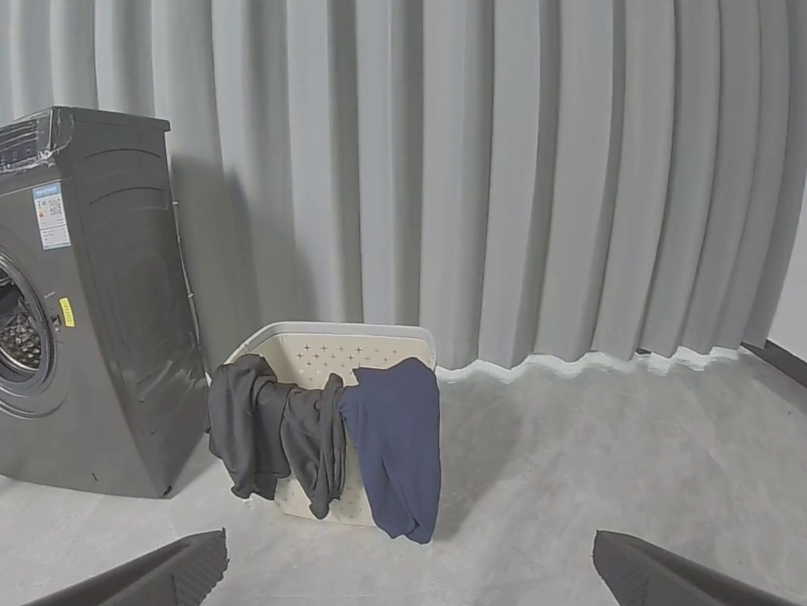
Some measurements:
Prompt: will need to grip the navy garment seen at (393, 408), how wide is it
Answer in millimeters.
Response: Around 125 mm.

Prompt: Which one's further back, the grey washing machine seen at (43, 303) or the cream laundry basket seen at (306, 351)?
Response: The cream laundry basket.

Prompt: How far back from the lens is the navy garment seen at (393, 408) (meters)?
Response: Around 0.580 m.

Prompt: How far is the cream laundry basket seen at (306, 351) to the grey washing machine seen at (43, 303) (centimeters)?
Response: Around 55.5 cm.

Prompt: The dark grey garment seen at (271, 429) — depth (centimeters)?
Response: Around 62.7 cm.

